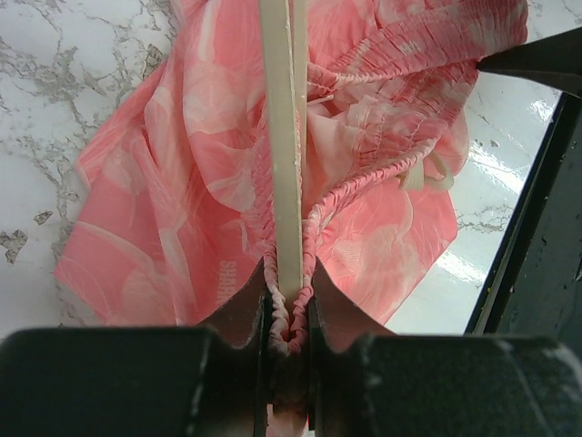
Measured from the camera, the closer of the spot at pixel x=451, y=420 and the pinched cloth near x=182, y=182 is the spot at pixel x=451, y=420.
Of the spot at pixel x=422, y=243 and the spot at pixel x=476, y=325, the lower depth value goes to the spot at pixel x=422, y=243.
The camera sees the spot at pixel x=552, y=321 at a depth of 319 mm.
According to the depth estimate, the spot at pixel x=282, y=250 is 100 mm from the camera.
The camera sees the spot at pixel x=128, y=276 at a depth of 202 mm.
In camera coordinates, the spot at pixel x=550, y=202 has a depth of 321 mm.
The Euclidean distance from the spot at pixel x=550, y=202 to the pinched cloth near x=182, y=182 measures 319 mm.
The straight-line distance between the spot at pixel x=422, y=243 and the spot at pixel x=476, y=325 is 116 mm.
